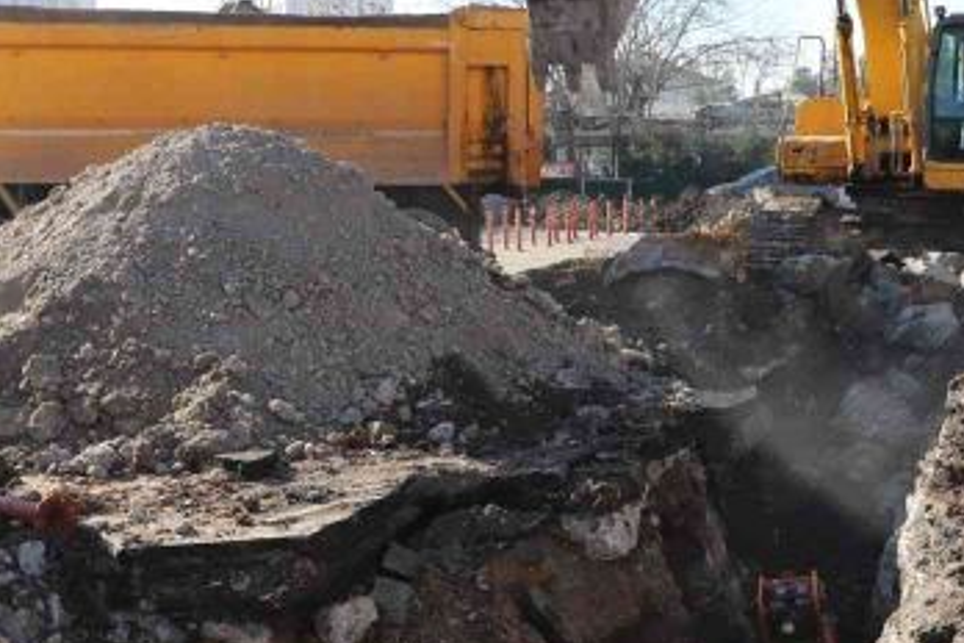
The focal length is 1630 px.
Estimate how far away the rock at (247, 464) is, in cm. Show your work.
Edges: (218, 465), (287, 463)
Physical span ≈ 29.1 cm
Span in pixels = √((287 − 218)² + (465 − 463)²) = 69 px
Distance from the camera = focal length × physical span / span in pixels = 1630 × 29.1 / 69 = 687.4 cm
